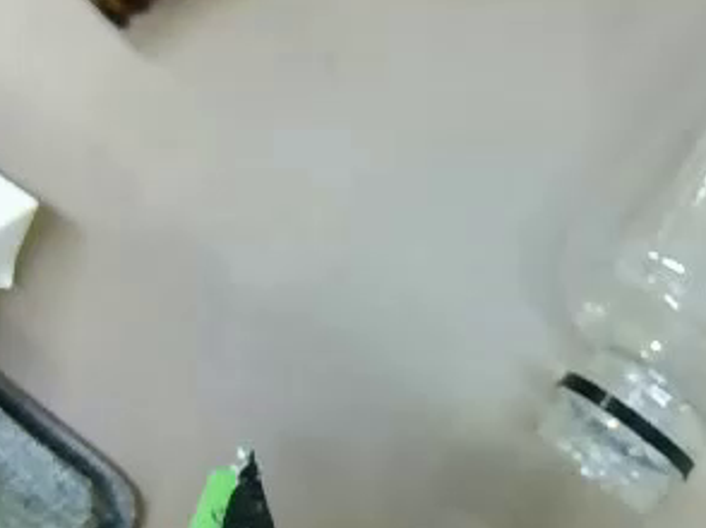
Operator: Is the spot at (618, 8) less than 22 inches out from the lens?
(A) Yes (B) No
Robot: A
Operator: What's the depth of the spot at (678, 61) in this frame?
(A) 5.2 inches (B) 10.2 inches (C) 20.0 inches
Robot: B
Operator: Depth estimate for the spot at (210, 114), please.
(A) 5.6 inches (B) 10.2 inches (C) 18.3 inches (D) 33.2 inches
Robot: B
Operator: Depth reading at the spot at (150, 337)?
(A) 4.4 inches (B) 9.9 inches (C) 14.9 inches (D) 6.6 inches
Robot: B
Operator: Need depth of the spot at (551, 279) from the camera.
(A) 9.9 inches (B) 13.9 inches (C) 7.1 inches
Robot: A
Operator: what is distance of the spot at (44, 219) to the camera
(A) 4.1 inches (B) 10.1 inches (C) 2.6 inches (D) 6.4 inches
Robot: B
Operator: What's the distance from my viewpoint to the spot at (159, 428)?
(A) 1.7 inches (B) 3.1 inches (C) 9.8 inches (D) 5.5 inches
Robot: C
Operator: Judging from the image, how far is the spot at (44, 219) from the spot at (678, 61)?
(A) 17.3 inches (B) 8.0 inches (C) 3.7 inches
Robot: B
